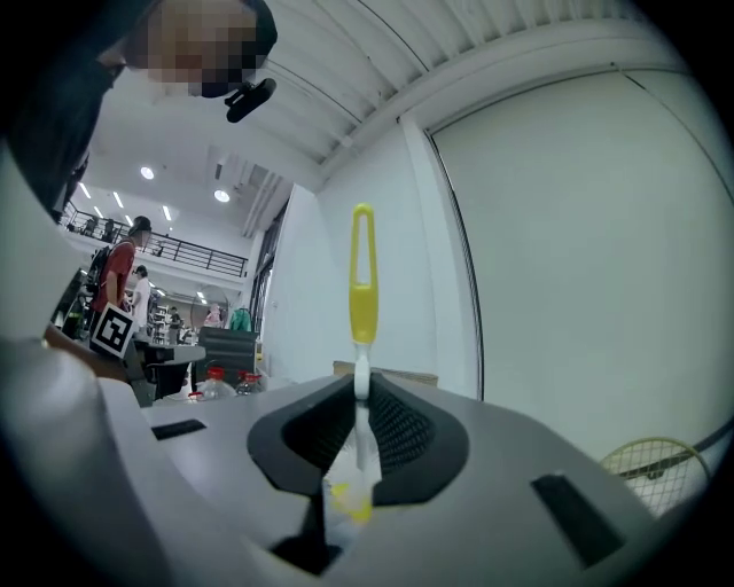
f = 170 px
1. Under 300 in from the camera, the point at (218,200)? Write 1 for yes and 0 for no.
1
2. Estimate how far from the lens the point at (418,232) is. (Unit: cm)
73.6
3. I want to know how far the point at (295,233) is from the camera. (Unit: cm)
201.0
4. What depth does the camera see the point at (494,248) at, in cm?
65.0
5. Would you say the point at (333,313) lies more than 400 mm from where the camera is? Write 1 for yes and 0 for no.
1
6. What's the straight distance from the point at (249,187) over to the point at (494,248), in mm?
5831
